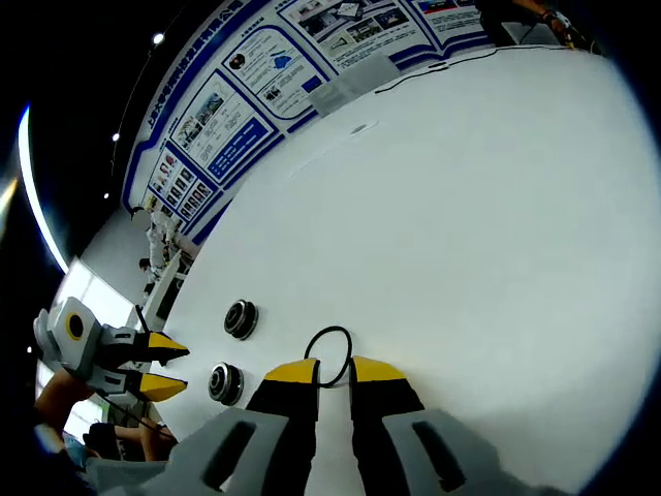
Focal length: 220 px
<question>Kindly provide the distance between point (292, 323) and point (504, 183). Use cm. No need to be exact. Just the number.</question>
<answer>21</answer>
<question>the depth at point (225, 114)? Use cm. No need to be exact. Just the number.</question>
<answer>175</answer>
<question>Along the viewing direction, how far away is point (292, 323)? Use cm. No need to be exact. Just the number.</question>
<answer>18</answer>
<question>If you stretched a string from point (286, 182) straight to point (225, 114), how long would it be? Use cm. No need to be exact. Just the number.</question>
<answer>213</answer>
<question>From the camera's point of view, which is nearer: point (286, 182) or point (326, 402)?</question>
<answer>point (326, 402)</answer>
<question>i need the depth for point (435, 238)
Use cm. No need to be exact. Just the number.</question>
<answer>14</answer>
